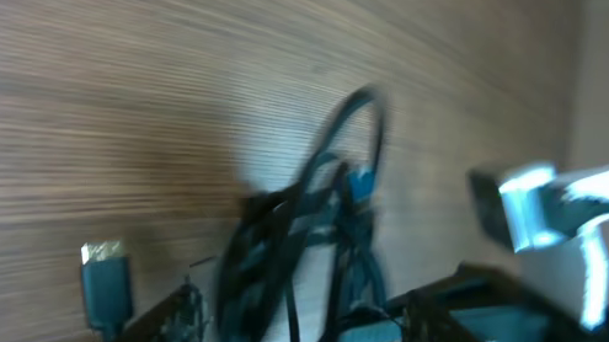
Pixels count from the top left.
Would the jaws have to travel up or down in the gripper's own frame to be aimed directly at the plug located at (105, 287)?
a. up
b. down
b. down
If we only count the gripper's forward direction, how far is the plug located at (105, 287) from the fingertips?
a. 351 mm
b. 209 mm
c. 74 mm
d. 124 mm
c. 74 mm
